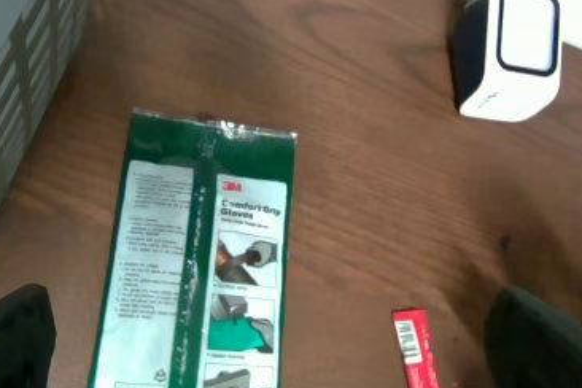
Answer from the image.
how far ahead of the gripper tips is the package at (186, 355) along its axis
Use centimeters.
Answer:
19.6
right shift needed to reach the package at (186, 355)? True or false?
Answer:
false
